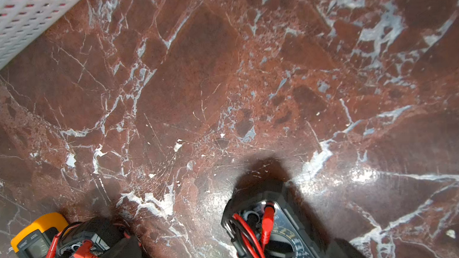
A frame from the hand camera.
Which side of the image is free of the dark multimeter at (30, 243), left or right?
right

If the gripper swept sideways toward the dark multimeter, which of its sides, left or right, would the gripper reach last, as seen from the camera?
left

